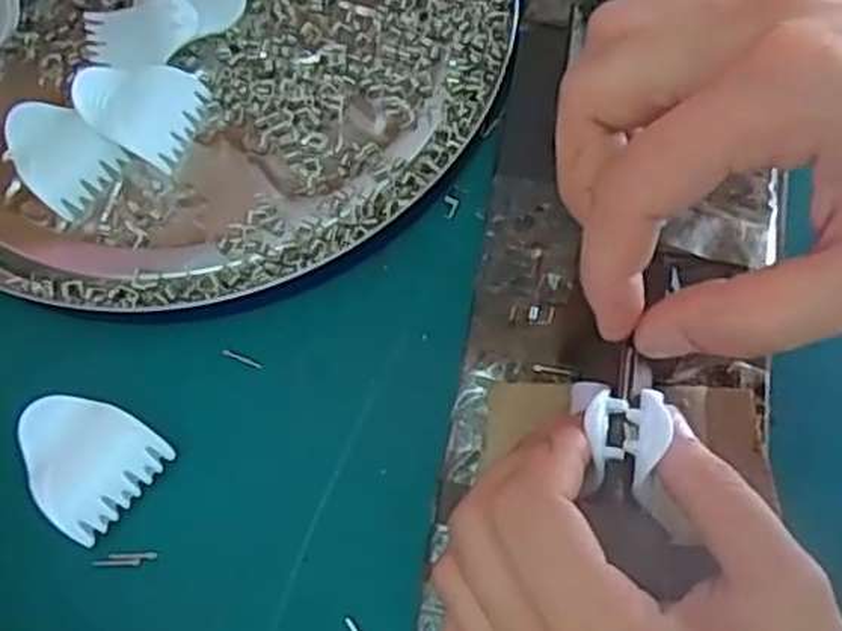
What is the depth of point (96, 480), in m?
0.277
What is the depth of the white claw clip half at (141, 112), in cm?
32.7
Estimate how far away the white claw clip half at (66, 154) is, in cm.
32.7
